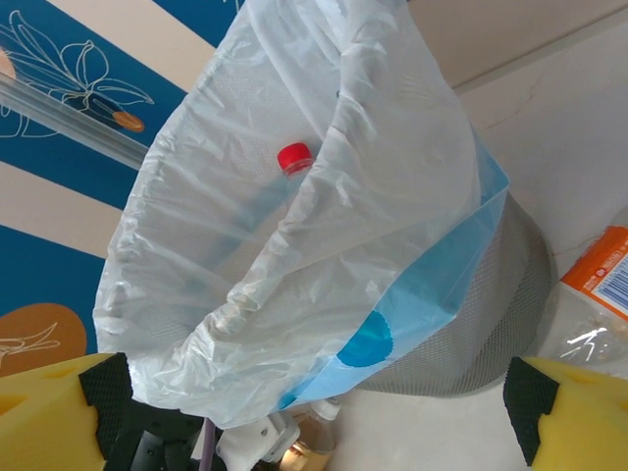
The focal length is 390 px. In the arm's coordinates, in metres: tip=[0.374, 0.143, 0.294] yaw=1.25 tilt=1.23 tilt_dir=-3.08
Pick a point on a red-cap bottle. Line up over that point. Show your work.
Red-cap bottle: at (292, 160)
Going straight down, the gripper lands at: (619, 454)
Error right in the image: about -0.133 m
Error up in the image: about 0.238 m
Image right, in the arm's axes = (cos(yaw), sin(yaw)) = (cos(1.25), sin(1.25)) = (0.315, 0.949)
Image up, in the arm's axes = (-sin(yaw), cos(yaw)) = (-0.949, 0.315)
Move = error right * image right + error up * image up = -0.133 * (0.315, 0.949) + 0.238 * (-0.949, 0.315) = (-0.268, -0.051) m
Target = tip + move = (0.374, 0.143) + (-0.268, -0.051) = (0.106, 0.092) m
Distance to move = sqrt((-0.268)^2 + (-0.051)^2) = 0.273 m
Lined up to begin with (within 0.02 m)? 0.273 >= 0.02, so no
